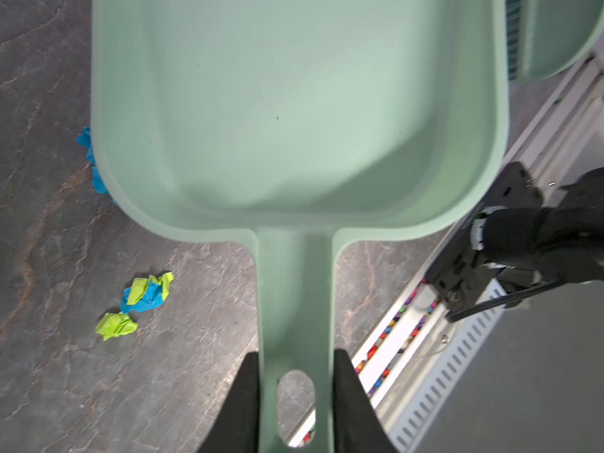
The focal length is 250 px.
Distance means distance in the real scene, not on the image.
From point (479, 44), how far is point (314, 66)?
0.061 m

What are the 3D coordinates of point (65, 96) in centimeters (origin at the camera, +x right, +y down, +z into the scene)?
(-19.8, -10.1, 20.2)

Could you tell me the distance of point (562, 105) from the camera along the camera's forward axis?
14.83 inches

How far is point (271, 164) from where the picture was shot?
0.372 feet

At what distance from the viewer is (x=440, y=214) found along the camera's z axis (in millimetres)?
86

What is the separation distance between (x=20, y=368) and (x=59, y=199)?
0.425 feet

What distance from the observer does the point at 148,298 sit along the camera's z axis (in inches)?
8.21

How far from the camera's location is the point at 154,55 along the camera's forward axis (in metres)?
0.104

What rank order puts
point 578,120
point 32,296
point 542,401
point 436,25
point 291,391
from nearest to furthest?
point 436,25 → point 32,296 → point 291,391 → point 542,401 → point 578,120

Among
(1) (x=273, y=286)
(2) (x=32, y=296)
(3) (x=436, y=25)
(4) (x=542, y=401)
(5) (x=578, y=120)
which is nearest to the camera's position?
(1) (x=273, y=286)

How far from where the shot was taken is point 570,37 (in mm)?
188

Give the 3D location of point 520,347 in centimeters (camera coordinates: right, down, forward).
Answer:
(28.6, 14.8, 35.1)

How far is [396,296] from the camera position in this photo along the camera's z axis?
0.304 metres

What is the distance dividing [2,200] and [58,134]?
0.064m

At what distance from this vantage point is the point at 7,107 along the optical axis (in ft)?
0.625

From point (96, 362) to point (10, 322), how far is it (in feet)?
0.229

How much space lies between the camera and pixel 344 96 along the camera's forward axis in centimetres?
11.1

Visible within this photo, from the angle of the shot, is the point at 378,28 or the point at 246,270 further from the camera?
the point at 246,270

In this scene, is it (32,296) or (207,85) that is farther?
(32,296)

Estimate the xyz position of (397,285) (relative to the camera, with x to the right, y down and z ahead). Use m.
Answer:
(0.108, 0.062, 0.297)

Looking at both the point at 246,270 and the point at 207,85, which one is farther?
the point at 246,270

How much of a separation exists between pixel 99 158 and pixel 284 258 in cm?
6.9

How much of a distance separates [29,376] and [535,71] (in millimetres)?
469
